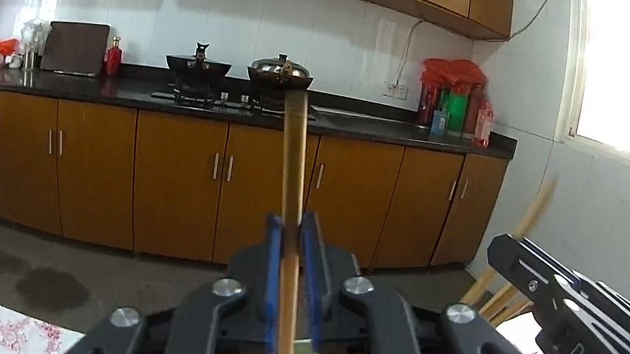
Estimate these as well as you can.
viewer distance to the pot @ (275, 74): 1.480 m
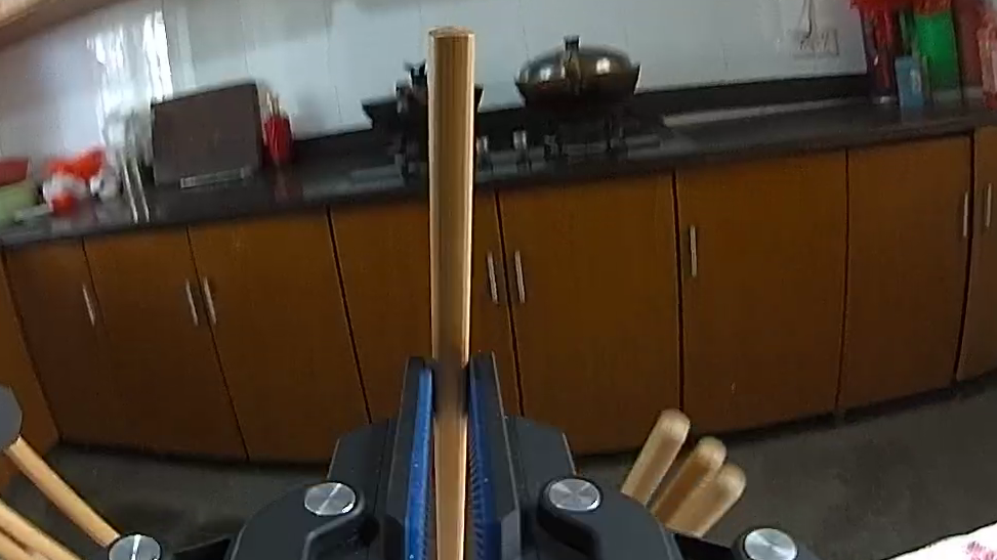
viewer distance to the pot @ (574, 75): 1.442 m
